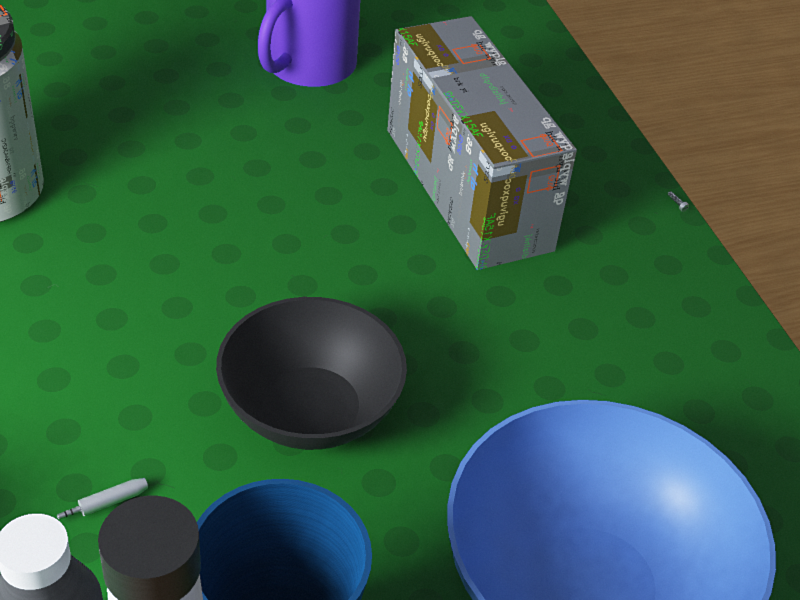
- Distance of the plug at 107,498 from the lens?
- 751 millimeters
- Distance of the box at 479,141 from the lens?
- 873 millimeters
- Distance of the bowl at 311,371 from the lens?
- 838 millimeters
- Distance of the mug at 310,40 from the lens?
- 1033 millimeters
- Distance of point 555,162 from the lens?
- 876 millimeters
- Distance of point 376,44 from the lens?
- 1114 millimeters
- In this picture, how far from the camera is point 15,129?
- 877 millimeters
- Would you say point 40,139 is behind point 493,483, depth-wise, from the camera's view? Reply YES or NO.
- YES
